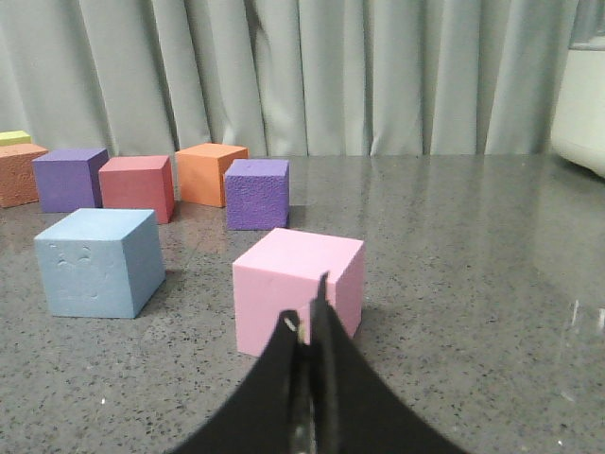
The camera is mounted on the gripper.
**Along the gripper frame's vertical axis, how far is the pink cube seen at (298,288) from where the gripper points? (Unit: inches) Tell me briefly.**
Go 2.1 inches down.

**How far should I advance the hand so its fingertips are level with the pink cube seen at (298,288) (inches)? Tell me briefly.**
Approx. 4.8 inches.

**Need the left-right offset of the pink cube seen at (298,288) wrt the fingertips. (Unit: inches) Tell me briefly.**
0.2 inches to the left.

